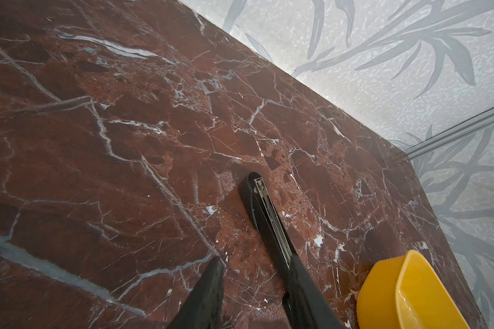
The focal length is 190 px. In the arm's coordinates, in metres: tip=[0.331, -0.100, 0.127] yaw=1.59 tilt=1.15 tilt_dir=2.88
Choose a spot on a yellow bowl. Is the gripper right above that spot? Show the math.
Yellow bowl: at (397, 292)
Spot straight below the gripper: (186, 284)
Error right in the image ≈ 0.235 m
Error up in the image ≈ -0.008 m
Image right, in the arm's axes = (cos(yaw), sin(yaw)) = (cos(1.59), sin(1.59)) = (-0.019, 1.000)
Image up, in the arm's axes = (-sin(yaw), cos(yaw)) = (-1.000, -0.019)
Move = error right × image right + error up × image up = 0.235 × (-0.019, 1.000) + (-0.008) × (-1.000, -0.019) = (0.004, 0.235) m
Goal = tip + move = (0.331, -0.100) + (0.004, 0.235) = (0.335, 0.135) m
Length of the move = √(0.004² + 0.235²) = 0.235 m
Lined up (within 0.02 m)? 0.235 ≥ 0.02, so no
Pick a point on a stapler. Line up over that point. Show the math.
Stapler: at (264, 206)
Spot straight below the gripper: (186, 284)
Error right in the image ≈ 0.070 m
Error up in the image ≈ 0.074 m
Image right, in the arm's axes = (cos(yaw), sin(yaw)) = (cos(1.59), sin(1.59)) = (-0.019, 1.000)
Image up, in the arm's axes = (-sin(yaw), cos(yaw)) = (-1.000, -0.019)
Move = error right × image right + error up × image up = 0.070 × (-0.019, 1.000) + 0.074 × (-1.000, -0.019) = (-0.075, 0.069) m
Goal = tip + move = (0.331, -0.100) + (-0.075, 0.069) = (0.256, -0.031) m
Length of the move = √((-0.075)² + 0.069²) = 0.102 m
Lined up to begin with (within 0.02 m)? 0.102 ≥ 0.02, so no
